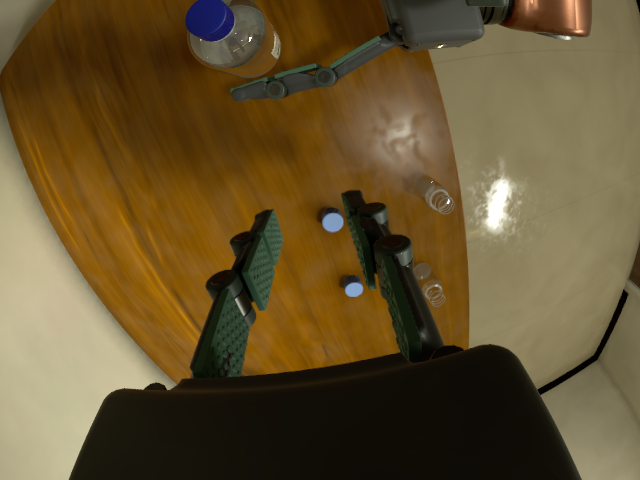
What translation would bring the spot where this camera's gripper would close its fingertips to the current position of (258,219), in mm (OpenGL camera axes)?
(-33, 7, -3)

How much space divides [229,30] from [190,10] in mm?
30

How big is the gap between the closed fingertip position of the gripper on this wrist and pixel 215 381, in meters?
0.122

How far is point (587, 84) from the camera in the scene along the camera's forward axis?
2.621ft

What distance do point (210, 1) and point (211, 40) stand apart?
0.090 feet

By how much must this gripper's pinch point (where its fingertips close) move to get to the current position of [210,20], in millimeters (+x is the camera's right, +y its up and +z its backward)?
(-59, 124, 47)

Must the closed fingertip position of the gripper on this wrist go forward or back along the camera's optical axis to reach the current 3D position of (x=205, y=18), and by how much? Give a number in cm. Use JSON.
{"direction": "back", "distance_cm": 4.8}

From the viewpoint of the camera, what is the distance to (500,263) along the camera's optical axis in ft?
4.140

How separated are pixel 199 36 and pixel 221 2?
2.5 cm

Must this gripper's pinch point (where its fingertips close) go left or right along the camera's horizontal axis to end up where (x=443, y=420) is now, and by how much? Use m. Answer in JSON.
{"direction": "right", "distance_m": 0.023}

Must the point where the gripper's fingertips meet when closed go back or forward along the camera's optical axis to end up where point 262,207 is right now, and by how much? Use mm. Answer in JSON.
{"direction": "forward", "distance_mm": 160}

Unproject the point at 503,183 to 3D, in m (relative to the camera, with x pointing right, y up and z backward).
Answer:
(0.817, 0.251, -1.062)

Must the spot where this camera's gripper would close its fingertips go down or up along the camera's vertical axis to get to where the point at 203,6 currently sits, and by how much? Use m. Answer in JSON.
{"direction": "up", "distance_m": 0.133}

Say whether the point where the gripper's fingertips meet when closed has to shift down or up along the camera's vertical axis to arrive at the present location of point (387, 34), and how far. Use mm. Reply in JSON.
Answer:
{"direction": "up", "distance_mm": 145}

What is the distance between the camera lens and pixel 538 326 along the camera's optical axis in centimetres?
153.9

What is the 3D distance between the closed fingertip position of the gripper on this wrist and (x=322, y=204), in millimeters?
164

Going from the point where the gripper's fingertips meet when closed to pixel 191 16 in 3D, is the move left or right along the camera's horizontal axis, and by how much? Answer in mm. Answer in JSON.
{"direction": "left", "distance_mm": 72}

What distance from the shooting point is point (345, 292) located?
369 millimetres

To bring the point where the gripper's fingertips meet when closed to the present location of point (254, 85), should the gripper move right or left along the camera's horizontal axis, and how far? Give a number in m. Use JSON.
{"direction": "left", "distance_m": 0.046}

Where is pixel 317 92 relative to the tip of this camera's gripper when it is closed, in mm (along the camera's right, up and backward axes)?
(3, 149, -100)
